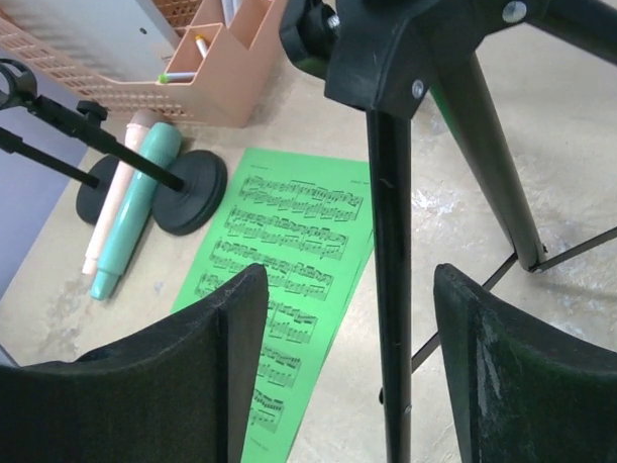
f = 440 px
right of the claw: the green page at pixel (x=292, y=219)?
Nope.
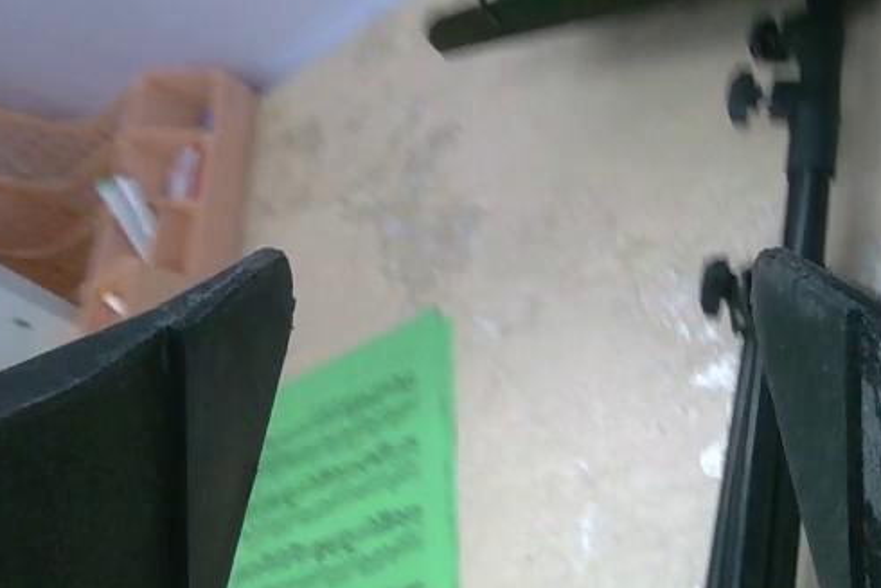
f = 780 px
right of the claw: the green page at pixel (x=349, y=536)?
Nope.
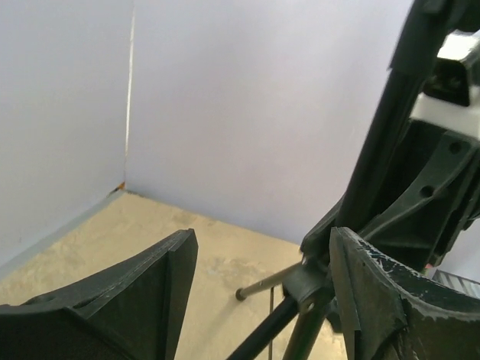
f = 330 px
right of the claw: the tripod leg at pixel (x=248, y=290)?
Nope.
